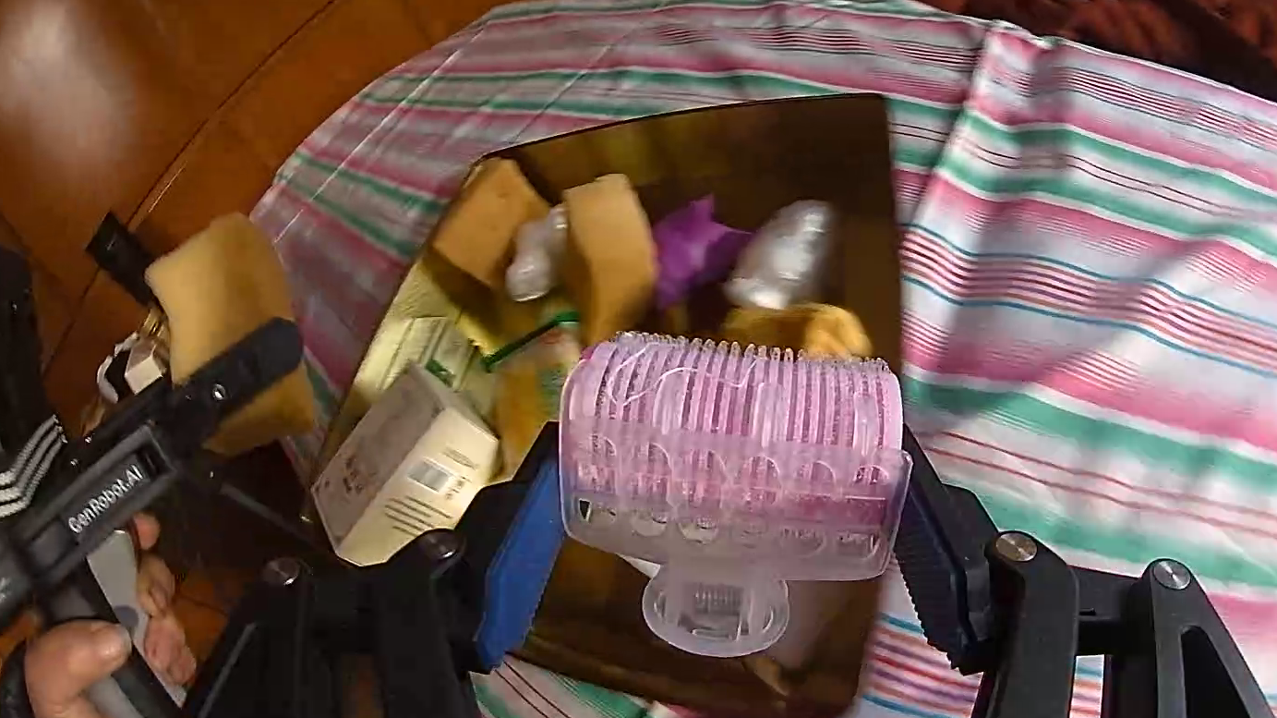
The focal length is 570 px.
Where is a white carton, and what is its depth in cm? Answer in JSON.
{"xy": [414, 468], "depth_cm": 21.7}
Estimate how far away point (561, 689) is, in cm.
18.6
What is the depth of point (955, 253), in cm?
27.5
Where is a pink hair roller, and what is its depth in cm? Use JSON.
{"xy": [732, 441], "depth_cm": 10.1}
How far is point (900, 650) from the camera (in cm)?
16.7
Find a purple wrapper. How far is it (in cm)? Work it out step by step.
Location: (695, 242)
Opposite edges: (673, 211), (711, 286)
Span in pixels = √((711 - 673)² + (286 - 211)²) = 84 px
True span ≈ 4.5 cm
Distance = focal length · true span / span in pixels = 570 · 4.5 / 84 = 30.5 cm
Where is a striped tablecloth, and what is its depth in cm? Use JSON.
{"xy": [1143, 284], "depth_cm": 22.1}
